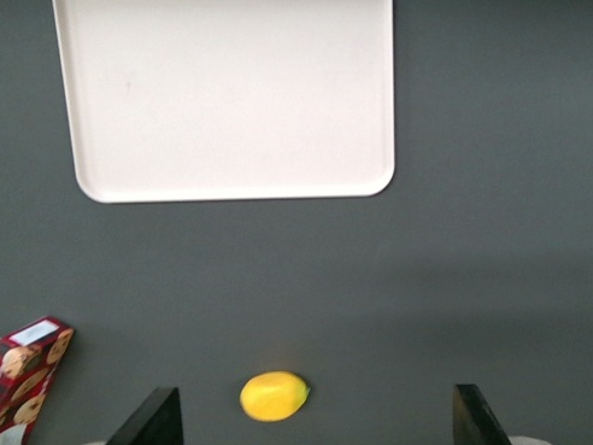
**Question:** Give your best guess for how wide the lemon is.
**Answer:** 0.058 metres

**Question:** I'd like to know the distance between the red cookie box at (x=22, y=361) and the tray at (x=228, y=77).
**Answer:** 0.400 metres

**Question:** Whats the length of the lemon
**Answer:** 0.082 metres

